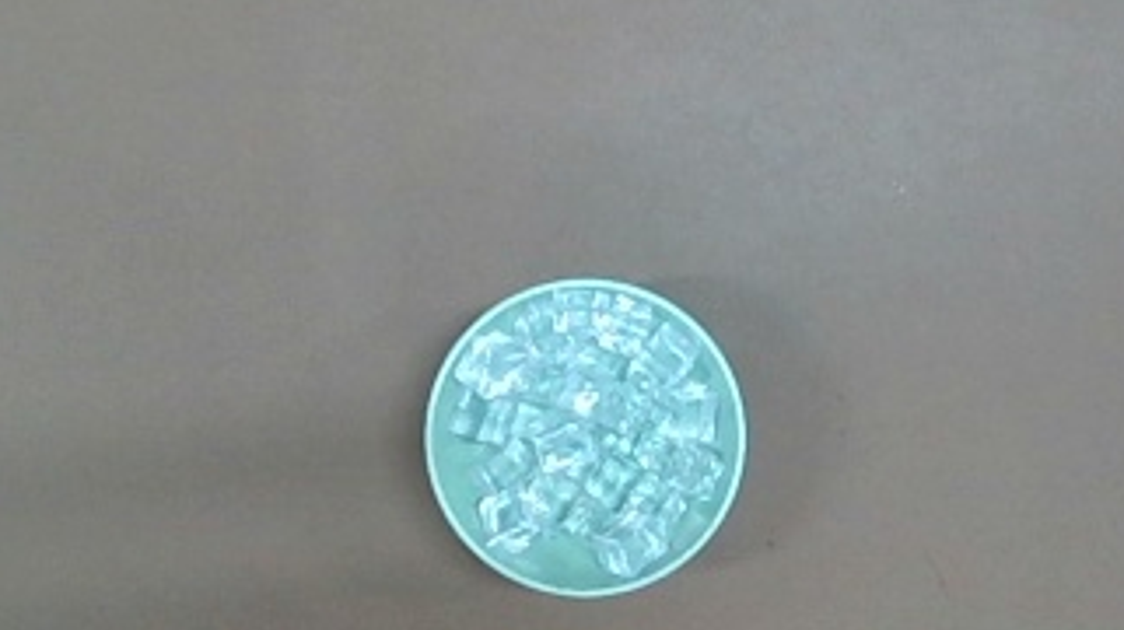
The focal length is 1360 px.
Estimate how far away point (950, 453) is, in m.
0.63
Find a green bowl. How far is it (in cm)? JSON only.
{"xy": [586, 435], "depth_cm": 59.4}
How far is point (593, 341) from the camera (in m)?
0.59
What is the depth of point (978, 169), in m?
0.62
